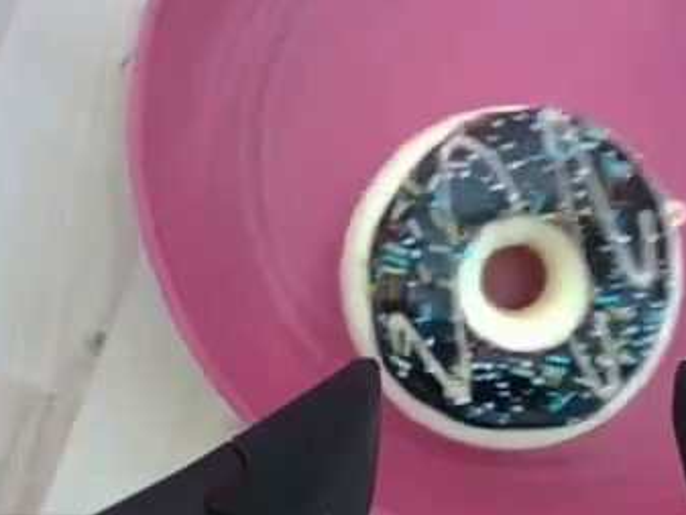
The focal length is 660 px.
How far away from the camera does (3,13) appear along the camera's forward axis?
0.185 m

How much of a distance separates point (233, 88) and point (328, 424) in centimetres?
10.6

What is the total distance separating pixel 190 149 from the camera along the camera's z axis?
0.540 ft

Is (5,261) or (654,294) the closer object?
(654,294)

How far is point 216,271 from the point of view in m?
0.162

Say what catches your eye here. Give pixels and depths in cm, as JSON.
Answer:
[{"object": "brown chocolate donut", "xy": [516, 279], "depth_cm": 15.4}]

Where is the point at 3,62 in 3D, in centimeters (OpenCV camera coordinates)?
(-8.3, -4.8, 18.3)

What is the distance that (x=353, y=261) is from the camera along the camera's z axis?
153 mm

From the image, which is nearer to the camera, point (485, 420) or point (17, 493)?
point (485, 420)

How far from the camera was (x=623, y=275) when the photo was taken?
0.487ft

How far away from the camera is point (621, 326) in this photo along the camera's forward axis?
14.7 cm

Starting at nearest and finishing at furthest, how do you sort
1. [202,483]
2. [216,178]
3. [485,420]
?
[202,483], [485,420], [216,178]

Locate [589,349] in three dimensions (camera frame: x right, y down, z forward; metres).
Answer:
(0.058, 0.022, 0.147)

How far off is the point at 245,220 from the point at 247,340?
3.0 centimetres

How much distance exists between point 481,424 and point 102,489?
9.8 cm

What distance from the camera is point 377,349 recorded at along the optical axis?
0.486 feet

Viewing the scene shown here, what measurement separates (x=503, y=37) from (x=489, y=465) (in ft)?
0.377

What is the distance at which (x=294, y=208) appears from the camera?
0.171 metres
